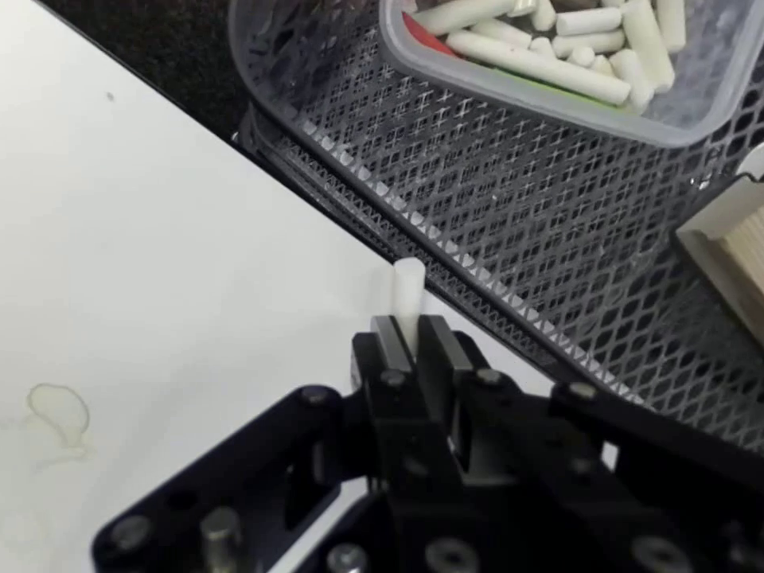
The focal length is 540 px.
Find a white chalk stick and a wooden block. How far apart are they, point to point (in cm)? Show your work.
White chalk stick: pixel (481, 48), depth ≈ 22.8 cm
Wooden block: pixel (750, 237), depth ≈ 23.4 cm
Offset in the image plane ≈ 14.1 cm
Depth offset = 23.4 − 22.8 = 0.6 cm
Straight-line distance = √(offset in the image plane² + depth offset²) = √(14.1² + 0.6²) = 14.1 cm
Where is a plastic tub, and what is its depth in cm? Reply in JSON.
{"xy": [690, 110], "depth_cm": 21.9}
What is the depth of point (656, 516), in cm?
7.6
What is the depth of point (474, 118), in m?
0.25
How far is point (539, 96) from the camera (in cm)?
21.0
